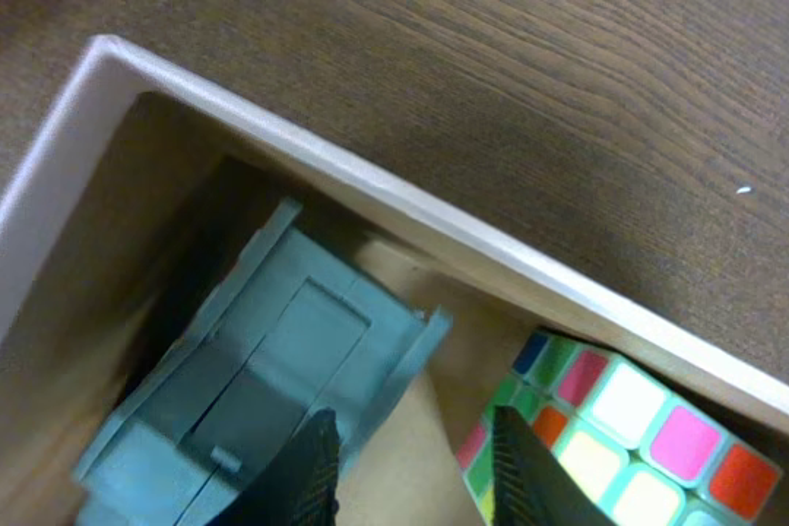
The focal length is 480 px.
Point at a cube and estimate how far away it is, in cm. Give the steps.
Pixel: (684, 440)
Endpoints: (653, 422), (713, 464)
Apparent size = sqrt((713 - 653)**2 + (464 - 422)**2) = 73 px
True size ~ 2.1 cm
Depth = focal length * true size / apparent size = 480 * 2.1 / 73 = 13.8 cm
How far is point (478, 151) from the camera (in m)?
0.18
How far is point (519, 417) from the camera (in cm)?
8.7
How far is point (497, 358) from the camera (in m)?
0.18
